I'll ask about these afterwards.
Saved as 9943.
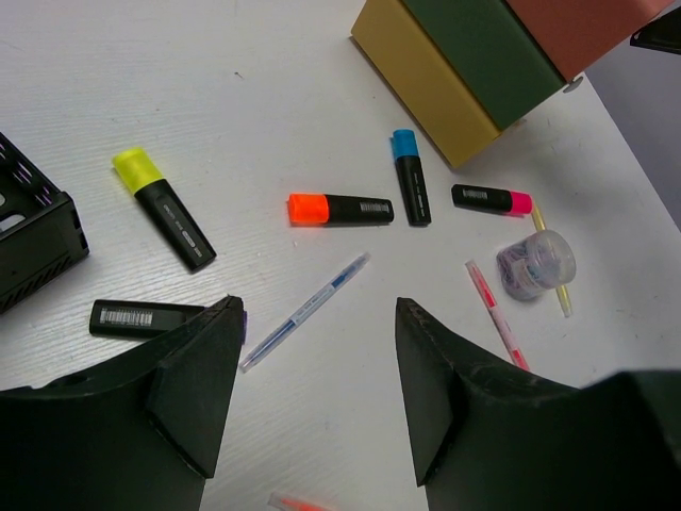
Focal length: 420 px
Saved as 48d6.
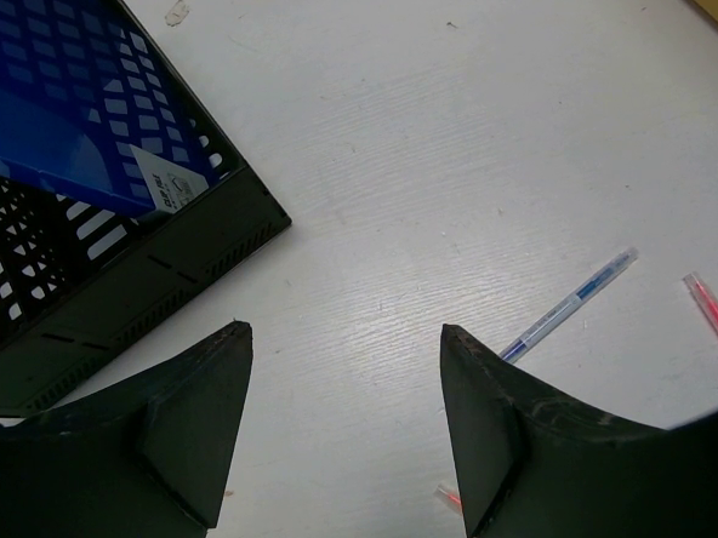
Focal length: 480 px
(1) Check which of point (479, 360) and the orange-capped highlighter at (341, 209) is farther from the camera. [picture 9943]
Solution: The orange-capped highlighter at (341, 209).
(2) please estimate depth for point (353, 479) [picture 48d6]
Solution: 313 millimetres.
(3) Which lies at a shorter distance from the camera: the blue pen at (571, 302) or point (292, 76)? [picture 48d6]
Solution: The blue pen at (571, 302).
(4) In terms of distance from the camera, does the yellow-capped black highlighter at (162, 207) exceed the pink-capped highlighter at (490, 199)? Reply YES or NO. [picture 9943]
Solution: NO.
